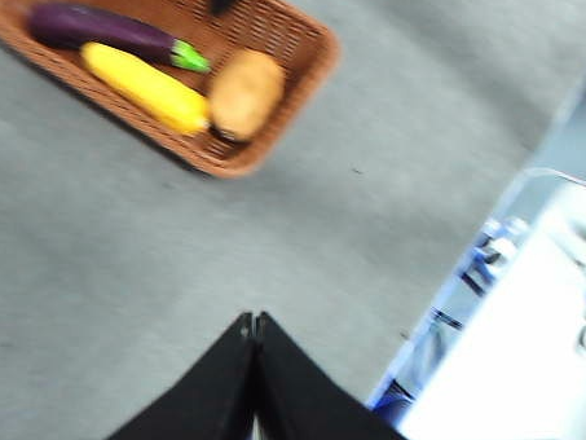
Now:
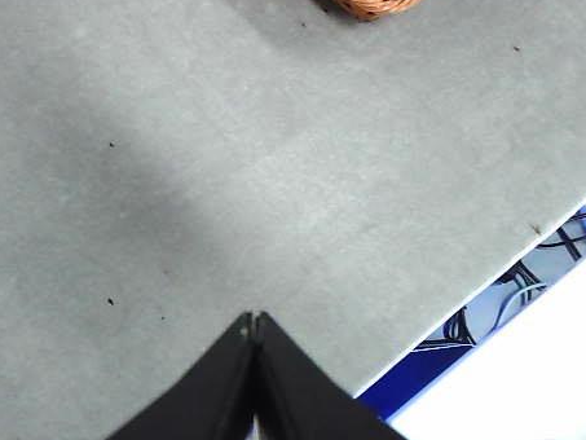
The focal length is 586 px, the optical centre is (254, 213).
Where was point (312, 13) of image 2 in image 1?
[174, 173]
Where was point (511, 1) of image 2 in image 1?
[344, 129]
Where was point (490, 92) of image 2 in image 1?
[343, 216]
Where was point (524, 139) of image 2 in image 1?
[379, 253]
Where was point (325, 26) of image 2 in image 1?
[188, 183]
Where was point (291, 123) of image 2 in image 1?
[174, 285]
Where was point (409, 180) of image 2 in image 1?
[289, 315]
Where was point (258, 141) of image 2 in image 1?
[146, 310]
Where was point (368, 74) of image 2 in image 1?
[234, 222]
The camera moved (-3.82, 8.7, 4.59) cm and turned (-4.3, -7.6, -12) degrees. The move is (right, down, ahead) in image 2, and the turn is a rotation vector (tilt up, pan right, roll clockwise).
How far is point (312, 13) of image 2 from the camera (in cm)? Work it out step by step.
Match in image 1: (174, 173)
Lens distortion: small
With the camera's turn undone = (174, 173) rotated by (4.3, 7.6, 12) degrees = (266, 122)
Shift in y = 122 - 13 = 109 px
Pixels from centre = 122 - 213 = -91 px
Depth = (focal length · move down - pixels from centre · move ahead) / shift = (586 · 8.7 - (-91) · 4.59) / 109 = (5098.2 - (-417.69)) / 109 = 5515.89 / 109 = 50.6 cm
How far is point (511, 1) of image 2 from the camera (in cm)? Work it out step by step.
Match in image 1: (344, 129)
Lens distortion: small
With the camera's turn undone = (344, 129) rotated by (4.3, 7.6, 12) degrees = (448, 110)
Shift in y = 110 - 1 = 109 px
Pixels from centre = 110 - 213 = -103 px
Depth = (focal length · move down - pixels from centre · move ahead) / shift = (586 · 8.7 - (-103) · 4.59) / 109 = (5098.2 - (-472.77)) / 109 = 5570.97 / 109 = 51.1 cm
